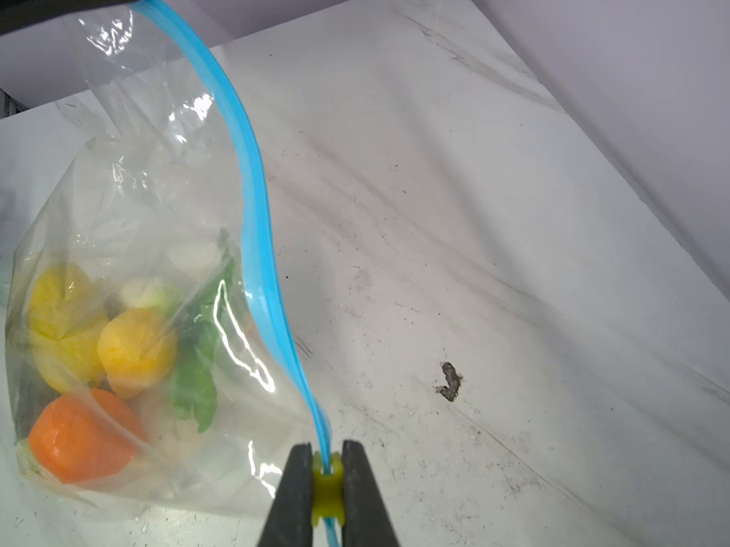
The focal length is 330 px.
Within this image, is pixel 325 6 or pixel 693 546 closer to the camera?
pixel 693 546

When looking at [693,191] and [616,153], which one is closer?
[693,191]

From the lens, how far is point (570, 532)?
283 millimetres

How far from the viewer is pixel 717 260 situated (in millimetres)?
384

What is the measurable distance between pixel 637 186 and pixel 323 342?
393 mm

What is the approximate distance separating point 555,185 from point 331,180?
0.820ft

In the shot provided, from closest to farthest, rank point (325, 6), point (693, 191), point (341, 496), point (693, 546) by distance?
point (341, 496) → point (693, 546) → point (693, 191) → point (325, 6)

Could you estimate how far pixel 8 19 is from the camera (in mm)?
119

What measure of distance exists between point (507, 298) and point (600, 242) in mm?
118

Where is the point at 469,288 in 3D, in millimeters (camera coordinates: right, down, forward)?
(103, 13, 351)

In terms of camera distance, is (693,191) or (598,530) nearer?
(598,530)

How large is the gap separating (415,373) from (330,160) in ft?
0.808

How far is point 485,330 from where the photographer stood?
0.337m

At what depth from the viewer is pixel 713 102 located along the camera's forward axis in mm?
344

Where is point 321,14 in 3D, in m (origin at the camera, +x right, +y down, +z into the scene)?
(-0.068, -0.370, 0.498)

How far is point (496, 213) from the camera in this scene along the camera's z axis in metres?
0.384

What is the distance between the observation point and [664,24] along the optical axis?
0.355 meters

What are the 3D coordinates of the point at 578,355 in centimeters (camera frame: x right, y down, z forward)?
(19.2, 7.0, 33.3)

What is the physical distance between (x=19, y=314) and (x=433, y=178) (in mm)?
470

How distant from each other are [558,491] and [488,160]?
1.021ft

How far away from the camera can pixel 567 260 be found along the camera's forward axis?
367mm

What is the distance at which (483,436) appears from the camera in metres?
0.303

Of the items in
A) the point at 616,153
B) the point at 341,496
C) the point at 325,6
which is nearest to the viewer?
the point at 341,496
